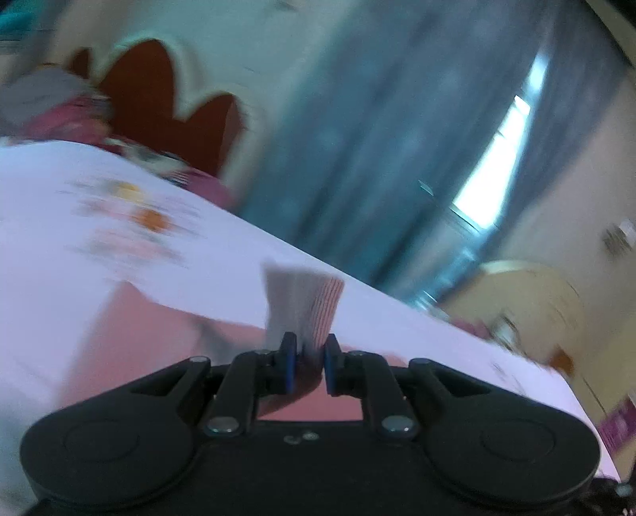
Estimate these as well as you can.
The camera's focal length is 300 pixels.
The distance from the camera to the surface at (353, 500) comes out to 4 centimetres.
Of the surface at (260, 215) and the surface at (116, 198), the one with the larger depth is the surface at (260, 215).
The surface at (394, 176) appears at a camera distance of 128 centimetres.
